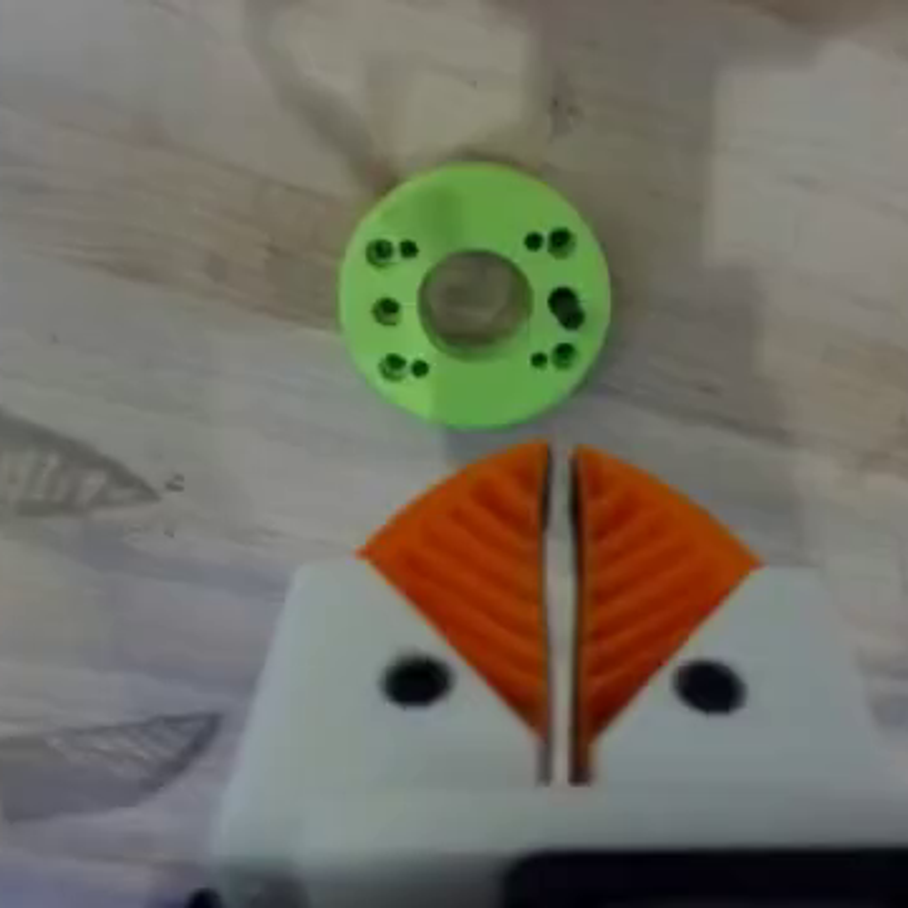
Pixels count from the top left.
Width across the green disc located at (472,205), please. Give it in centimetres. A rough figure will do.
About 9 cm across.
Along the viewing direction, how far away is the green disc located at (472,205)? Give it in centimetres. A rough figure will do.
Its depth is about 29 cm.
